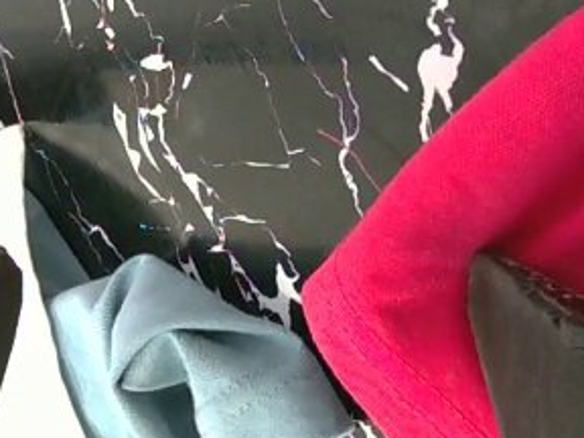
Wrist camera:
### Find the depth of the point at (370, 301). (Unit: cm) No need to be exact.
15

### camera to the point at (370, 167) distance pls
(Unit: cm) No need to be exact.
17

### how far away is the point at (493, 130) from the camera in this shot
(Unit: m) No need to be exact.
0.13

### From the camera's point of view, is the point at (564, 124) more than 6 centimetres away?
yes

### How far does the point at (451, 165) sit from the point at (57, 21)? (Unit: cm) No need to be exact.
18

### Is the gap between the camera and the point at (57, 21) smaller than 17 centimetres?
no

